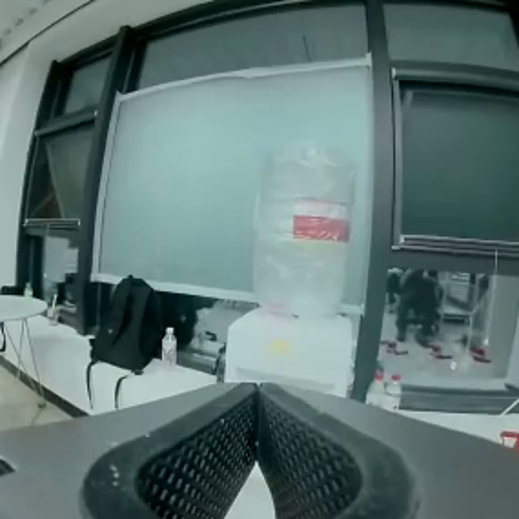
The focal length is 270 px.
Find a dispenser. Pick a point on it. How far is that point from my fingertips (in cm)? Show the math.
Where the fingertips would meet: pixel (241, 379), depth: about 10.7 cm
Dispenser: pixel (290, 341), depth: about 60.7 cm
Forward = object depth - fingertip depth = 60.7 - 10.7 = 50.0 cm
Right of the fingertips: about 8.0 cm
Down from the fingertips: about 15.6 cm
Straight-line distance = sqrt(forward^2 + right^2 + down^2) = sqrt(50.0^2 + 8.0^2 + 15.6^2) = 53.0 cm
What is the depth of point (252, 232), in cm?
133.1
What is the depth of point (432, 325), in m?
1.113
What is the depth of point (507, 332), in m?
1.013
